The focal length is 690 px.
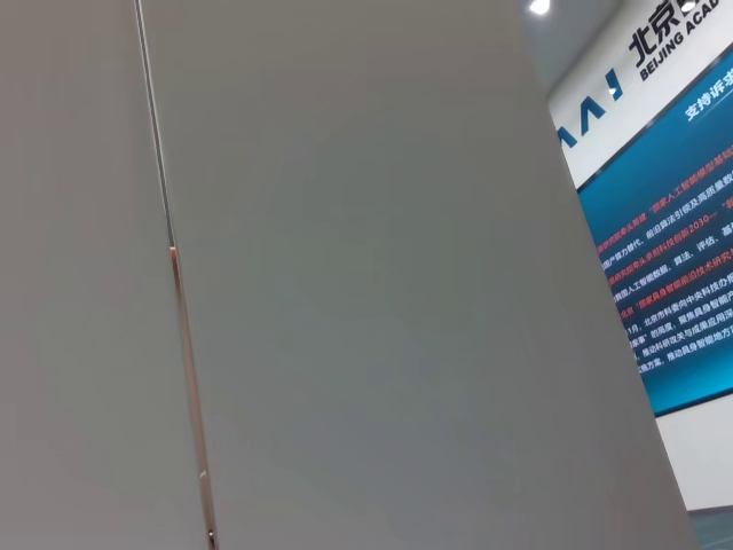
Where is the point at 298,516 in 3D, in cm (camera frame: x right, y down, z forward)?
(-5.0, 15.6, 45.5)

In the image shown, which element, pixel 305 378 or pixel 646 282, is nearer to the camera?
pixel 305 378

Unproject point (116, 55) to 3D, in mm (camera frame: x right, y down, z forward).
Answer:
(-183, -157, 498)

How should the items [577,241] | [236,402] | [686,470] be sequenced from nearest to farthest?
[236,402]
[577,241]
[686,470]

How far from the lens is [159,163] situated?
49.0 centimetres

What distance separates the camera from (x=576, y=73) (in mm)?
6965

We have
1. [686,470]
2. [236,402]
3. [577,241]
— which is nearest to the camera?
[236,402]

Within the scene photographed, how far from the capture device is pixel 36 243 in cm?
44.1

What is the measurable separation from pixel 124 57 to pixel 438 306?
0.296m

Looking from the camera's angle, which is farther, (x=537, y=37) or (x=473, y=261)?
(x=537, y=37)

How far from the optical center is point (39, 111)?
46.5cm

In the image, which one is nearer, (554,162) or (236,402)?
(236,402)

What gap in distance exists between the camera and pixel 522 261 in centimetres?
60.4

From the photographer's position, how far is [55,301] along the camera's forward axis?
1.431 feet

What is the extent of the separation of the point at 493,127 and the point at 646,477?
1.090ft

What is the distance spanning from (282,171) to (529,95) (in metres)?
0.278

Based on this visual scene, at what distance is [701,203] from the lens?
611.2 centimetres

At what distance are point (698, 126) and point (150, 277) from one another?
6320mm

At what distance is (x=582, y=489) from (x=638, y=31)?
650.5cm

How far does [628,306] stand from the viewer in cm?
686.7

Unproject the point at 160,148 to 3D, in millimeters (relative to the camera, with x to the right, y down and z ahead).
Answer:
(-151, -91, 493)

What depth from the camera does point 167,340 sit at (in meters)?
0.457

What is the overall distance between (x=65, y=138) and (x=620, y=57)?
6.754 meters
